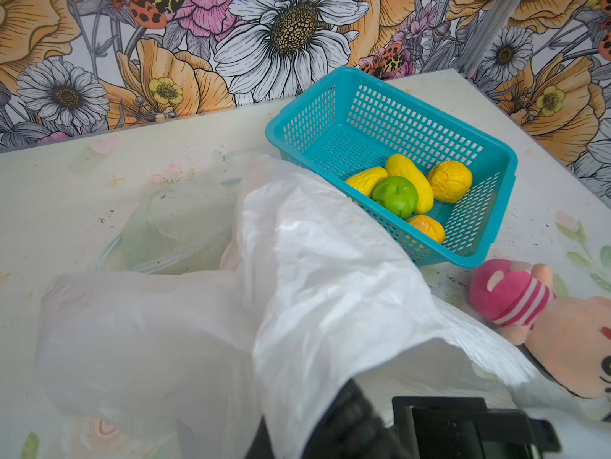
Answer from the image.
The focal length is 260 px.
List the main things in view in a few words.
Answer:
basket, toy fruit, white plastic, doll, floral wallpaper
Are the camera and the plush doll at <557, 334> separated by more than 700 millimeters?
Answer:
No
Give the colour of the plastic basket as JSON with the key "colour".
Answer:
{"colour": "teal"}
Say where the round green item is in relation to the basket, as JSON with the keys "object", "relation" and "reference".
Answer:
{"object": "round green item", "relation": "in", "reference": "basket"}
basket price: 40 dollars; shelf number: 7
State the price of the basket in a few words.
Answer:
40 dollars
